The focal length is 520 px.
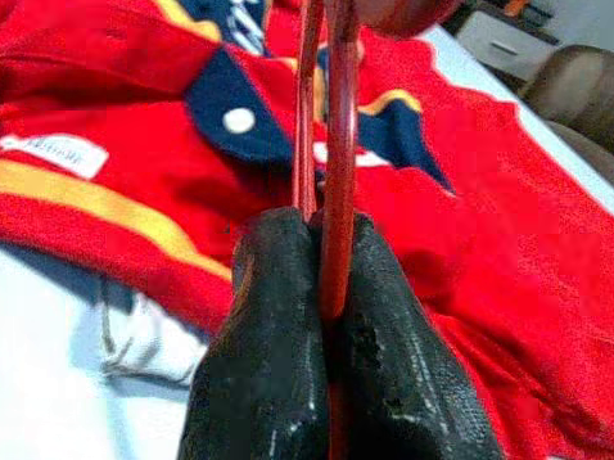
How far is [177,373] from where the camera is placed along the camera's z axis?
0.196 m

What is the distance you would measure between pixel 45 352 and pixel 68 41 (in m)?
0.158

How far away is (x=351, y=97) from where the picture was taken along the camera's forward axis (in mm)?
67

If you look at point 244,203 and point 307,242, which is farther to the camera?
point 244,203

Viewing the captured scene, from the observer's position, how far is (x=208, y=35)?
0.326 meters

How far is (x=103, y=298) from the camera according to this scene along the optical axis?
0.216m

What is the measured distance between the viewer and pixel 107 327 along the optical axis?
0.672 ft

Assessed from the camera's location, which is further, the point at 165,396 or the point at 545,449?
the point at 545,449

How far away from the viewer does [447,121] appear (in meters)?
0.489

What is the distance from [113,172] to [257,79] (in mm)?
100

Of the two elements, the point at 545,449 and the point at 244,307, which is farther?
the point at 545,449

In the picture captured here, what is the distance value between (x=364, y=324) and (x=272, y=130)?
20.0 centimetres

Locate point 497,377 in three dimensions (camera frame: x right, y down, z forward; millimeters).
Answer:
(91, 71, 261)

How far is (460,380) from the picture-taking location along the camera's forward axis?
0.207 ft

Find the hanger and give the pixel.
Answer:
(334, 98)

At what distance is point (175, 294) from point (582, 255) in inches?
13.91

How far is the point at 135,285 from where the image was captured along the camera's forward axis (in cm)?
20.0

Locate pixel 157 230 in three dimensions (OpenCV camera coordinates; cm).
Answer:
(-6.5, 0.0, 22.4)
